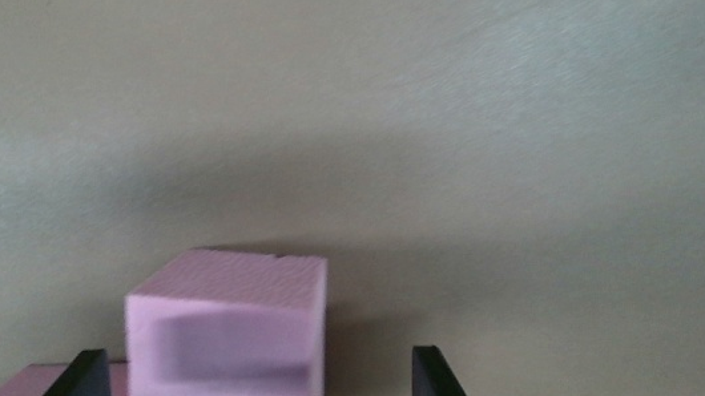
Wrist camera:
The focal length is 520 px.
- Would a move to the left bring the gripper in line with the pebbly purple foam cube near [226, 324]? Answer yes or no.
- yes
